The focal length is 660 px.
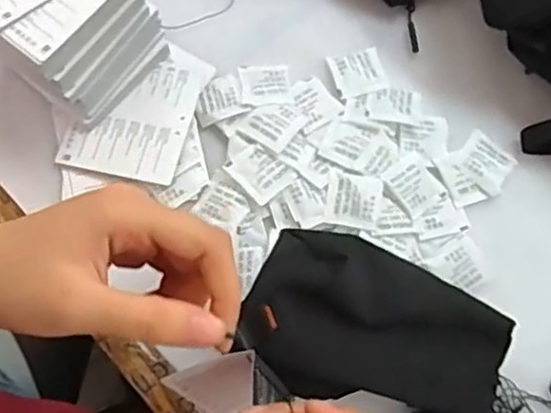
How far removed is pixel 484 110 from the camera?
51.7 cm

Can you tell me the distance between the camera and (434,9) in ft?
1.756

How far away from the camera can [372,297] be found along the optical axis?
0.382m

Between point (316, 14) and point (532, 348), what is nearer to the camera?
point (532, 348)

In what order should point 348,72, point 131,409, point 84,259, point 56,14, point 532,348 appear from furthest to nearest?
point 131,409 > point 348,72 > point 532,348 > point 56,14 > point 84,259

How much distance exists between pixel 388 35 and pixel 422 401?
11.30 inches

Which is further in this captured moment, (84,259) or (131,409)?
(131,409)

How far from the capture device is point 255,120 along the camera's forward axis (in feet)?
1.617

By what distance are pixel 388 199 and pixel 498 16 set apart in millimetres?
150

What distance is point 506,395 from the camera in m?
0.451

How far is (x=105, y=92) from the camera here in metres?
0.483

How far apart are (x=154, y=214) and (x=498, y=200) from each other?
1.050 ft

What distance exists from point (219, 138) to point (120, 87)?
0.275ft

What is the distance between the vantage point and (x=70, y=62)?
17.03 inches

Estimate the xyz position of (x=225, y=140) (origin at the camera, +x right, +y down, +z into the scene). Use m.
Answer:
(-0.038, -0.050, 0.495)

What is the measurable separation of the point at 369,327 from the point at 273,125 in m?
0.175

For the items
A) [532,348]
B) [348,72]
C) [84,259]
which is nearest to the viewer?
[84,259]

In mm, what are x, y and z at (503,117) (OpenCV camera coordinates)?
(176, -69, 515)

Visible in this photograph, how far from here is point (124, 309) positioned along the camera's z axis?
0.818 feet

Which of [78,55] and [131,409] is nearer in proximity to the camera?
[78,55]

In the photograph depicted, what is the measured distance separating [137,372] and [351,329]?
166mm

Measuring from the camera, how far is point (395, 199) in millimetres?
481

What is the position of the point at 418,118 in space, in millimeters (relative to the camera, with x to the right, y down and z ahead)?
(109, -67, 504)
